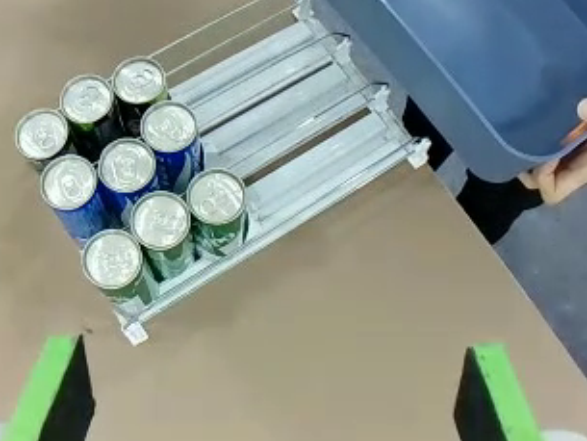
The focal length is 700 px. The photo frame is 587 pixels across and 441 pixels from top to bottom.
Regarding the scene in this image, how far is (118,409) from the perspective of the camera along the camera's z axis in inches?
26.16

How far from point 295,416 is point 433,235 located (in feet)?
0.800

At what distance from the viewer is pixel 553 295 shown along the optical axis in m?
1.689

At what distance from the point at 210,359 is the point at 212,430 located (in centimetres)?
7.2

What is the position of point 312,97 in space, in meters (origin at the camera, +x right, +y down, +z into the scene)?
(0.022, -0.140, 0.780)

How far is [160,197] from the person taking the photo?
0.588 metres

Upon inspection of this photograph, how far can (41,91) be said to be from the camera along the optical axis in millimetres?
760

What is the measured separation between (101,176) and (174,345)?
19.8 centimetres

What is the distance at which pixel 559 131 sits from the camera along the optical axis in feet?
1.811

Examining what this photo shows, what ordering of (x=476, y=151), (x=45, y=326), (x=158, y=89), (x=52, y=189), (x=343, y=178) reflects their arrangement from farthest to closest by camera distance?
(x=343, y=178), (x=45, y=326), (x=158, y=89), (x=52, y=189), (x=476, y=151)

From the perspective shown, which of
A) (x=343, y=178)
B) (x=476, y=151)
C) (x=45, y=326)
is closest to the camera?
(x=476, y=151)

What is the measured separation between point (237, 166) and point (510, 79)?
1.013ft

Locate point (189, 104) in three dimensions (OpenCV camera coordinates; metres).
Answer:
(-0.117, -0.129, 0.765)

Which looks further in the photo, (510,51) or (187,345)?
(187,345)

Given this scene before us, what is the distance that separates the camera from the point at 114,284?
562 mm

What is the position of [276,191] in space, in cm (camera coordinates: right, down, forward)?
(-1.8, -3.1, 74.2)

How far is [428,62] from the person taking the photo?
50.0 centimetres

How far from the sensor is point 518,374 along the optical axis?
2.310 ft

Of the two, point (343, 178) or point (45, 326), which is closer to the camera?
point (45, 326)

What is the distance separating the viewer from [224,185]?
59.5cm

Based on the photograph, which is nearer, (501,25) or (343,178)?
(501,25)

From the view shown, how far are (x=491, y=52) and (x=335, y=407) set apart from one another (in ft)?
1.225

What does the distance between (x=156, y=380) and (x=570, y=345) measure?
1.301 m
